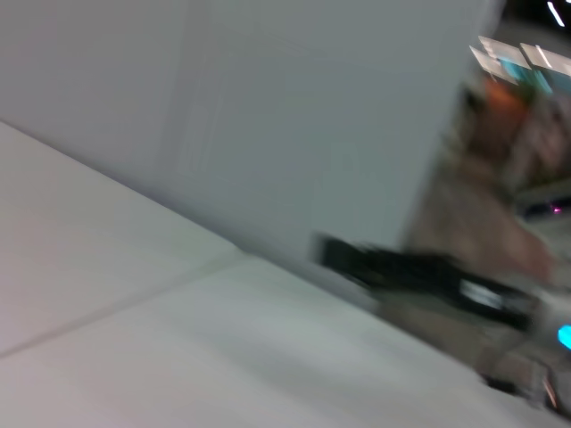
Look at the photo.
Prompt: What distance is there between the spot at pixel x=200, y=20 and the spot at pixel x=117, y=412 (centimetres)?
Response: That's roughly 57.8 centimetres.

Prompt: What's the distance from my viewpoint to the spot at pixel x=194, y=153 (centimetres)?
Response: It's roughly 84.8 centimetres from the lens.

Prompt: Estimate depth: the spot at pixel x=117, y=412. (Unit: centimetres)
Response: Maybe 41.7 centimetres.

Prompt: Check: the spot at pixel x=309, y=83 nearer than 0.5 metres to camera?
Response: No

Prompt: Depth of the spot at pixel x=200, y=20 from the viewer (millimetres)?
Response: The depth is 798 millimetres.

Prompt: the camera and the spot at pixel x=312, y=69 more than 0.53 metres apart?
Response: Yes

